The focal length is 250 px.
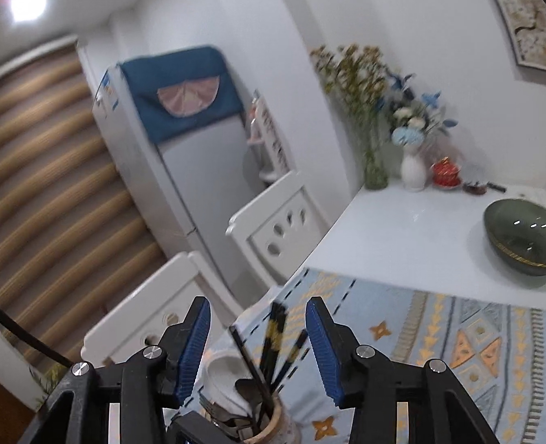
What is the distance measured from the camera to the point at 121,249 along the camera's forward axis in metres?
1.348

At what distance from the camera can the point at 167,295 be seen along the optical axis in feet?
1.631

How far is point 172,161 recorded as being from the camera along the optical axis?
3.122ft

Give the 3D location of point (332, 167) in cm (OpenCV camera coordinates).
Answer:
(21.3, -19.5, 86.9)

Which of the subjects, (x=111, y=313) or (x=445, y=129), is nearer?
(x=111, y=313)

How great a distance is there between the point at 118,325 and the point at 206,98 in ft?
3.197

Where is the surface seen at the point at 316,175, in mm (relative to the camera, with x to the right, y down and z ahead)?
(165, -174, 932)

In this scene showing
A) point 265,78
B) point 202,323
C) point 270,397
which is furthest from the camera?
point 265,78

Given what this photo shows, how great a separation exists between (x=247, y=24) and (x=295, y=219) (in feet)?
2.382

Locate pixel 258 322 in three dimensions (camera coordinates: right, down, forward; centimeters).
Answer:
(-2.8, 21.0, 49.5)

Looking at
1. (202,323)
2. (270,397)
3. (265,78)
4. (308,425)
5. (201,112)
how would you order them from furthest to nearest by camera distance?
(201,112), (265,78), (308,425), (270,397), (202,323)

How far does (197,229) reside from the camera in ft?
3.493

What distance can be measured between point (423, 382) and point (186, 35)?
1.583 metres

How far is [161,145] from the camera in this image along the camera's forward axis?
90.8 centimetres

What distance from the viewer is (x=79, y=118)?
1087 mm

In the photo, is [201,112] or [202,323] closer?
[202,323]

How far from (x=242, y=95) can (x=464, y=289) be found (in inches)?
46.85

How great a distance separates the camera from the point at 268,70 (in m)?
0.782

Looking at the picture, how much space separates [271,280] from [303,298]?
0.471ft

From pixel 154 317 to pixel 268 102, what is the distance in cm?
80.2

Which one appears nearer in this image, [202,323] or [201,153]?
[202,323]

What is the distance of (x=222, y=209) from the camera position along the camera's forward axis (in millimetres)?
1144

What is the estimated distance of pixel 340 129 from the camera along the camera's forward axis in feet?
2.647
